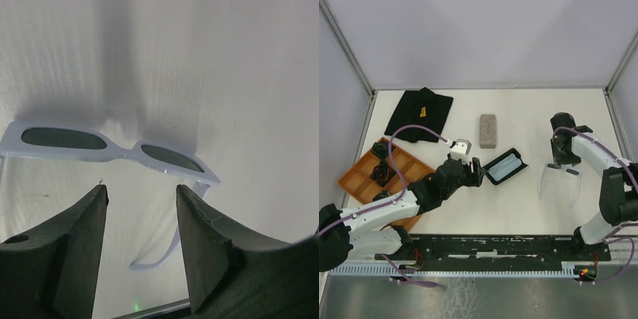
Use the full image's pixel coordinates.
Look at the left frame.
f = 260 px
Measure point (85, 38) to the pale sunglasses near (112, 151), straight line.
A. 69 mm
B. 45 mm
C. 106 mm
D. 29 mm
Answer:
A.
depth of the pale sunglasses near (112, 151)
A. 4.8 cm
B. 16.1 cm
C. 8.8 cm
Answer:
B.
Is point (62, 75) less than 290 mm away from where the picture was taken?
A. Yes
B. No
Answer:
A.
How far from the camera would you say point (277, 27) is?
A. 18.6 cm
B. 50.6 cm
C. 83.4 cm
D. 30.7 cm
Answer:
A.
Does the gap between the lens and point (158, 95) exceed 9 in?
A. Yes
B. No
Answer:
B.
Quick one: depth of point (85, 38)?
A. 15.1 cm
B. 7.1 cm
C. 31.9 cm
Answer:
A.
